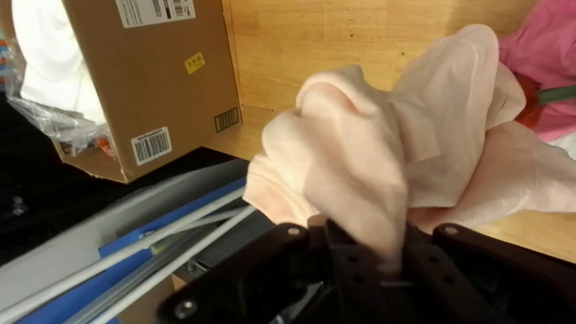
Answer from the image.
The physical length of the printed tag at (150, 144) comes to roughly seven centimetres.
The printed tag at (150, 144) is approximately five centimetres in width.
